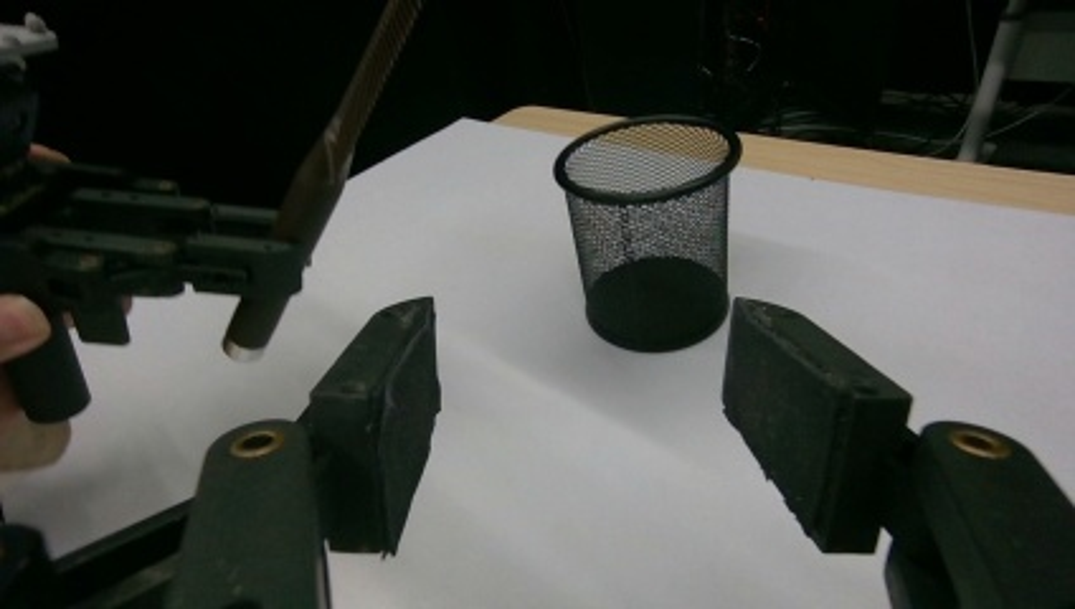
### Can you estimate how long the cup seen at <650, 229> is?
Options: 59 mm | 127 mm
127 mm

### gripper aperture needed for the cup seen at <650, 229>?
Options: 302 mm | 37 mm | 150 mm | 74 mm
74 mm

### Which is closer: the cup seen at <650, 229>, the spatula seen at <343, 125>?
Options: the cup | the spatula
the spatula

